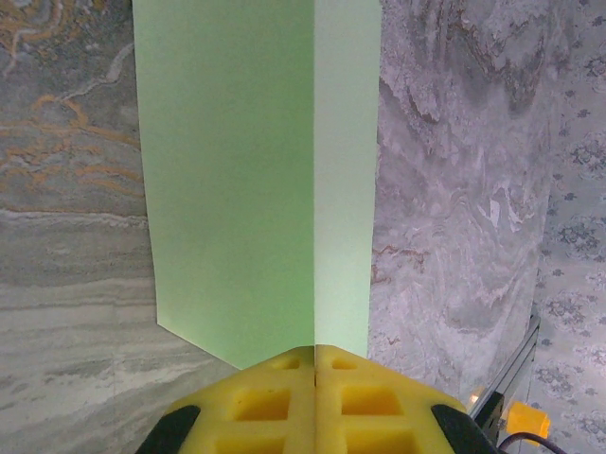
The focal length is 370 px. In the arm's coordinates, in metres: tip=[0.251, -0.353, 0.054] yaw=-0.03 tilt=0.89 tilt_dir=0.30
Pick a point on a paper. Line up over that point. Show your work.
Paper: pixel (237, 180)
Where the gripper would land: (222, 323)
Error right in the image: about -0.010 m, after correcting for the viewing angle (in raw pixels, the point is right of the landing spot)
Error up in the image: about 0.047 m
Image right, in the arm's axes = (cos(yaw), sin(yaw)) = (cos(-0.03), sin(-0.03)) = (1.000, -0.030)
Image up, in the arm's axes = (-sin(yaw), cos(yaw)) = (0.030, 1.000)
Move = error right * image right + error up * image up = -0.010 * (1.000, -0.030) + 0.047 * (0.030, 1.000) = (-0.009, 0.047) m
Goal = tip + move = (0.251, -0.353) + (-0.009, 0.047) = (0.242, -0.306) m
Length of the move = sqrt((-0.009)^2 + 0.047^2) = 0.048 m
Already lined up (within 0.02 m)? 0.048 >= 0.02, so no
